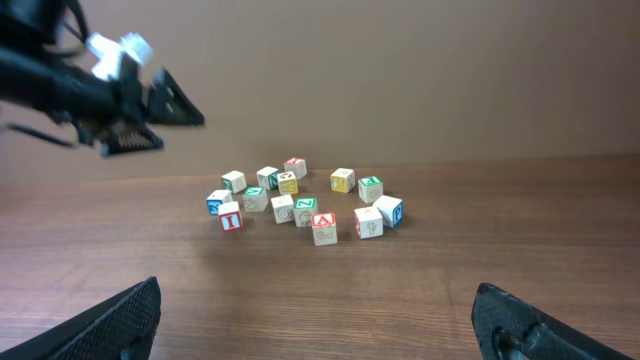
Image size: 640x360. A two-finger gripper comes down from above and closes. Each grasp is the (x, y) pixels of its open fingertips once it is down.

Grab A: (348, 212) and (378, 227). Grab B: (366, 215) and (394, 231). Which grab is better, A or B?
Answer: B

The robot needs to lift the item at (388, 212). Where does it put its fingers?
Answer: [[353, 216], [415, 226]]

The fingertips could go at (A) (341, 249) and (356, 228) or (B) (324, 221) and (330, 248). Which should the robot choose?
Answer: B

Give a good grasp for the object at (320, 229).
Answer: [[306, 237], [344, 232]]

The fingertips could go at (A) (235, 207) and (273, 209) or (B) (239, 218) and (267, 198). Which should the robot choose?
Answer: A

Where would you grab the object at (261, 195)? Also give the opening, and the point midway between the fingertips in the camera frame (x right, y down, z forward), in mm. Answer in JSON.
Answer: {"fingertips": [[237, 203], [276, 206]], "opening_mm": 71, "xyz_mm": [-97, 41, 526]}

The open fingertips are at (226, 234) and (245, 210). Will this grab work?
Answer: Yes

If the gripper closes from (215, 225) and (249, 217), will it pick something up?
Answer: Yes

